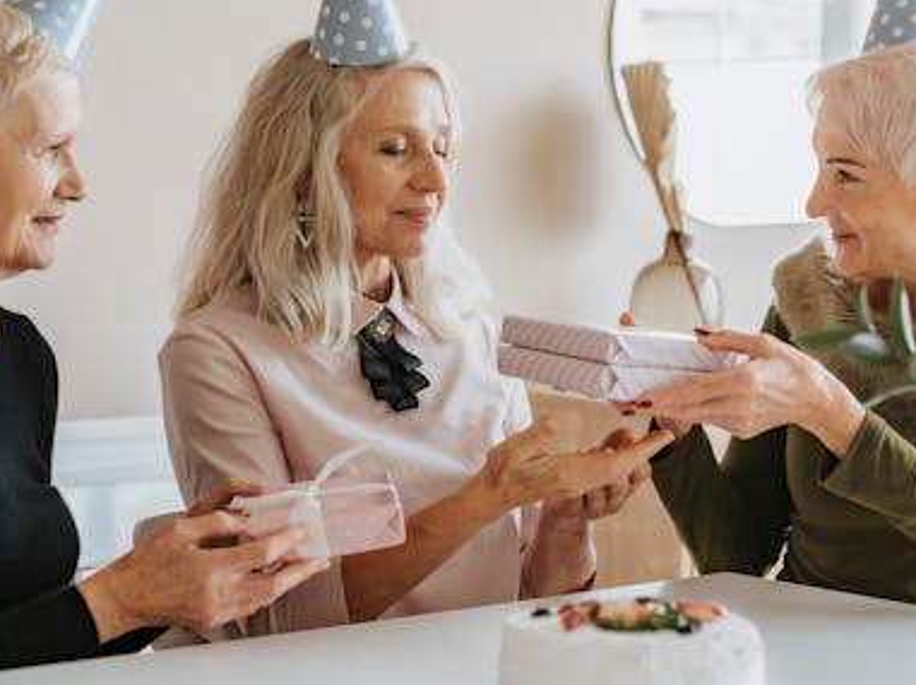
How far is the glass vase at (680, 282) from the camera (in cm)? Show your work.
Edges: (674, 231), (674, 332)
Actual size ≈ 17.4 cm
Size in the image = 332 - 231 = 101 px
Focal length ≈ 2190 px
Distance from the camera = focal length · actual size / size in the image = 2190 · 17.4 / 101 = 377.3 cm
